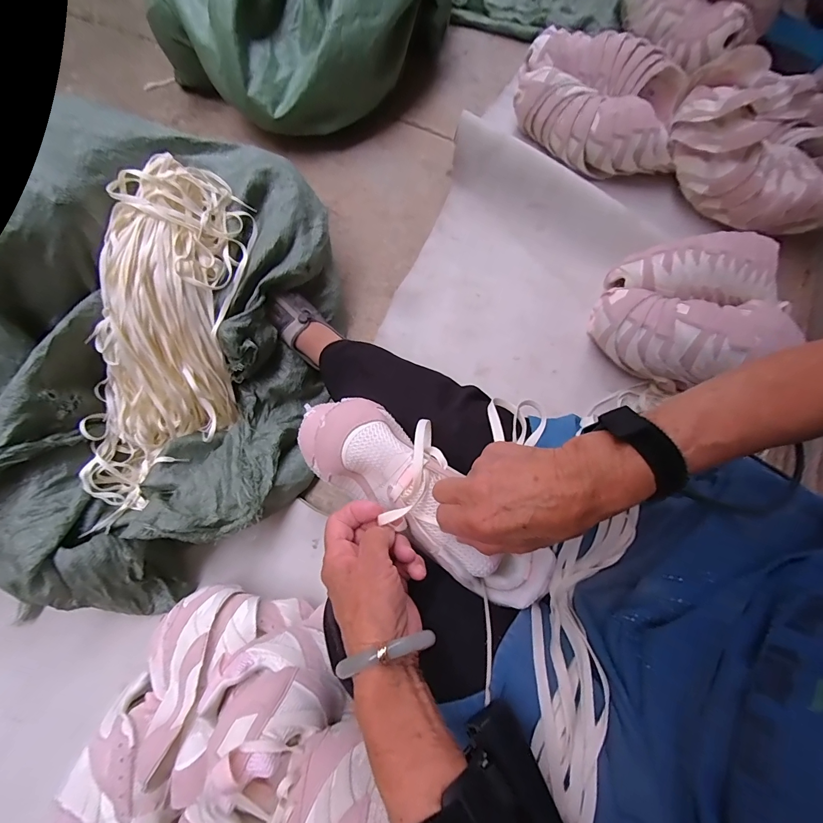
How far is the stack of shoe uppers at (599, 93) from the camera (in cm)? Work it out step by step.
Endpoints: (514, 93), (685, 93)
Physical size ≈ 40.5 cm
Size in pixels = 685 - 514 = 171 px
Focal length ≈ 380 px
Distance = focal length × physical size / size in pixels = 380 × 40.5 / 171 = 90.0 cm
